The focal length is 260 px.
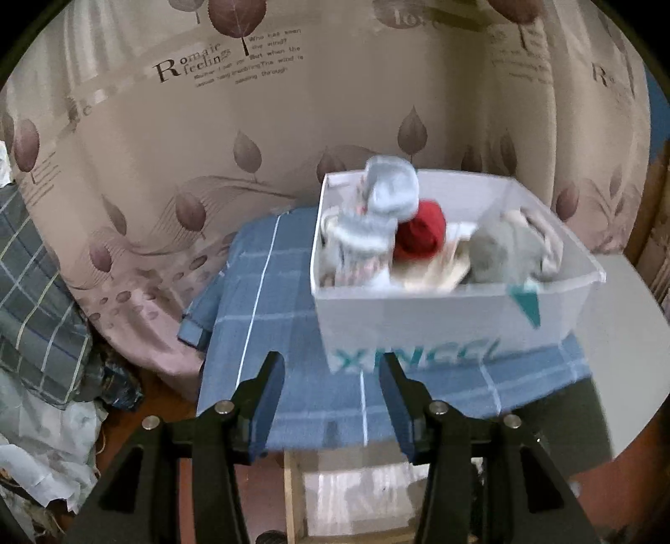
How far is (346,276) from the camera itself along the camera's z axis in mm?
189

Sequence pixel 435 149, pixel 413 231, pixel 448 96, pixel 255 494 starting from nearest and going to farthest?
pixel 413 231 → pixel 448 96 → pixel 435 149 → pixel 255 494

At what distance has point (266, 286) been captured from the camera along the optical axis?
0.346m

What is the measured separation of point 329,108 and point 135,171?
1.187ft

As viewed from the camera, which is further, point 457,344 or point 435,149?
point 435,149

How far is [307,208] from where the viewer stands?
48.5cm

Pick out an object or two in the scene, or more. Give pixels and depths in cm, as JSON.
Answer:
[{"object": "blue checked cloth", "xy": [268, 293], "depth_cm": 33.6}, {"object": "leaf-printed curtain", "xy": [209, 146], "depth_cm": 37.2}]

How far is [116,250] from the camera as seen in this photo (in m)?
0.402

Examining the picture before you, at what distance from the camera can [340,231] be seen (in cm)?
19.0

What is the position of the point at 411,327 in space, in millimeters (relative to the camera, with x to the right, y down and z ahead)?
(61, 30, 189)

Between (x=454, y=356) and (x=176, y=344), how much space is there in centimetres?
60.0

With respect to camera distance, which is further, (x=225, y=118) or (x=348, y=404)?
(x=225, y=118)

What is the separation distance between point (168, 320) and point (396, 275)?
21.84 inches

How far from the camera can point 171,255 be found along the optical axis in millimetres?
443

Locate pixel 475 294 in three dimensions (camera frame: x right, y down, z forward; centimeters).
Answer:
(10.0, 0.4, 15.9)

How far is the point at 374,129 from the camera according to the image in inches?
14.65

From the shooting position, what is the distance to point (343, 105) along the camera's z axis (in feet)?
1.109

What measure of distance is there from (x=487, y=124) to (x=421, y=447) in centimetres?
50.3
